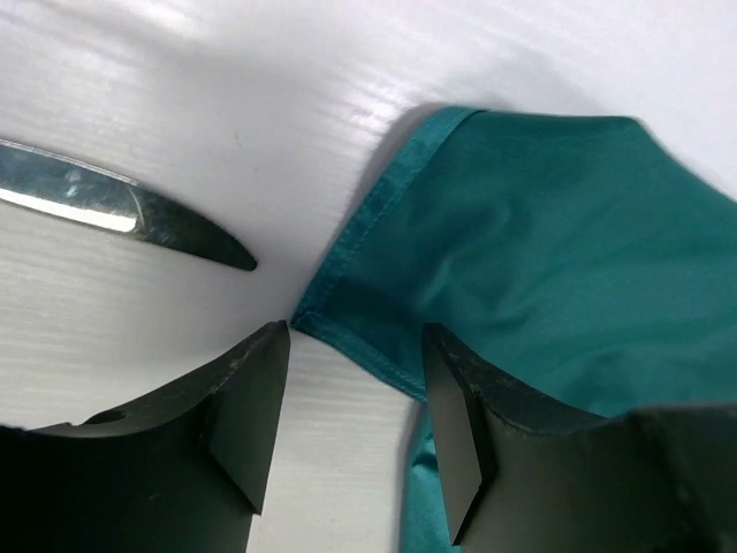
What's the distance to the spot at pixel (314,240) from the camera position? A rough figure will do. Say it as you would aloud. fourteen centimetres
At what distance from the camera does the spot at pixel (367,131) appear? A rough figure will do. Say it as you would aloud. fourteen centimetres
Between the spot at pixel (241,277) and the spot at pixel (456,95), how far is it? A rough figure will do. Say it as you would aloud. nine centimetres
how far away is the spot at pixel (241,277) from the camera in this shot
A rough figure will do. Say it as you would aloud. fourteen centimetres
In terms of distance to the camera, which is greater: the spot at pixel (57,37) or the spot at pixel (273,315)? the spot at pixel (273,315)
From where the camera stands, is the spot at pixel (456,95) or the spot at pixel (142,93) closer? the spot at pixel (142,93)
